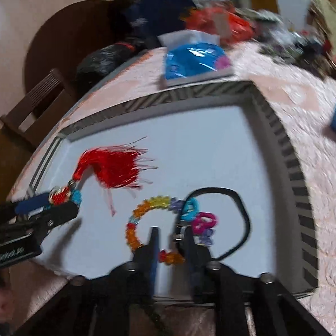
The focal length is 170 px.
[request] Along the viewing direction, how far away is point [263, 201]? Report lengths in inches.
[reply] I'd say 5.0 inches.
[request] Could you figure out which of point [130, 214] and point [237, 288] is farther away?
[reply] Point [130, 214].
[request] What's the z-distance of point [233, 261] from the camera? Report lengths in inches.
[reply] That's 4.2 inches.
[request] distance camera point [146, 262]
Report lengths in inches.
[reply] Close to 3.2 inches.
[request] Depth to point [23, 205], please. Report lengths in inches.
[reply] 5.8 inches.
